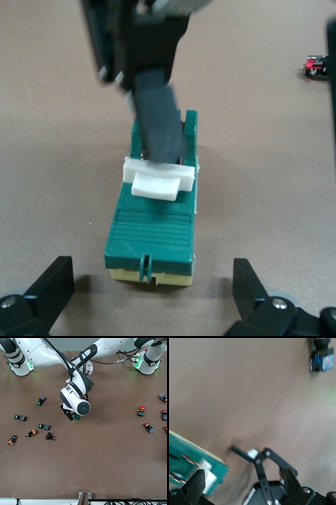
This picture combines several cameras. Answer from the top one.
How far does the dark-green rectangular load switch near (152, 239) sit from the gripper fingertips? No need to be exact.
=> Estimated at 4 centimetres.
